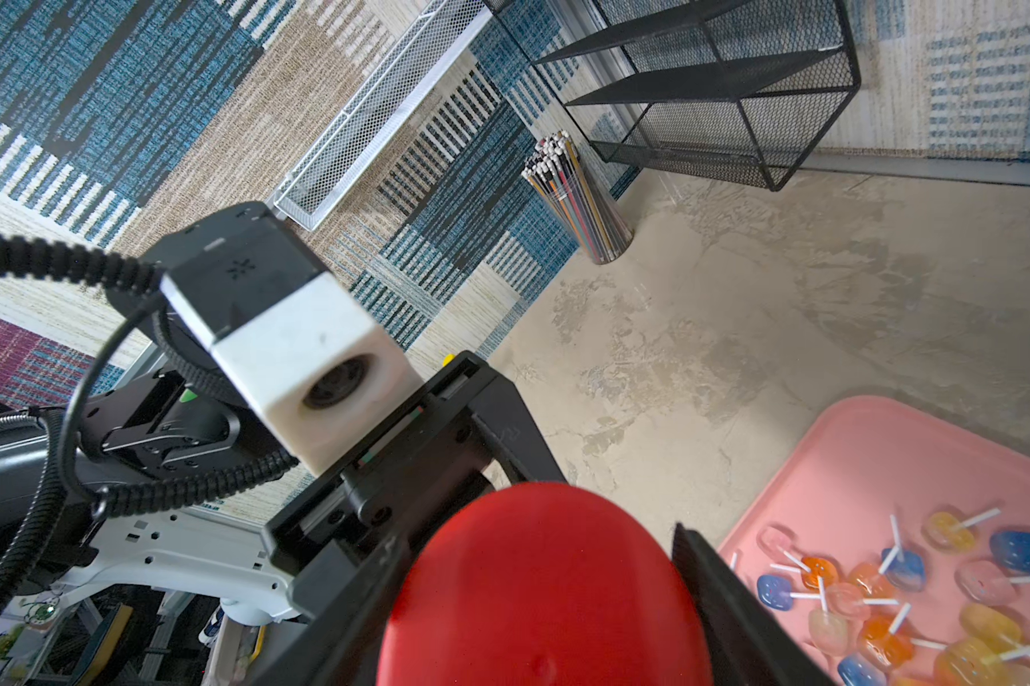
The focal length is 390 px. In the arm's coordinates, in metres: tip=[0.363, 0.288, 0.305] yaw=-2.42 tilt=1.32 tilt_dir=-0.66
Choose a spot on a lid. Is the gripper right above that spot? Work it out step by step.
Lid: pixel (547, 607)
Spot straight below the gripper: (545, 559)
Gap right in the picture ≈ 0.006 m
Gap up in the picture ≈ -0.012 m
Picture right, in the arm's axes = (cos(yaw), sin(yaw)) = (cos(-2.42), sin(-2.42)) = (-0.751, -0.661)
Picture up, in the arm's axes = (-sin(yaw), cos(yaw)) = (0.661, -0.751)
Move = gap right × picture right + gap up × picture up = 0.006 × (-0.751, -0.661) + (-0.012) × (0.661, -0.751) = (-0.012, 0.005) m
Goal = tip + move = (0.363, 0.288) + (-0.012, 0.005) = (0.351, 0.293) m
Distance to move = √((-0.012)² + 0.005²) = 0.013 m
Lined up (within 0.02 m)? 0.013 < 0.02, so yes
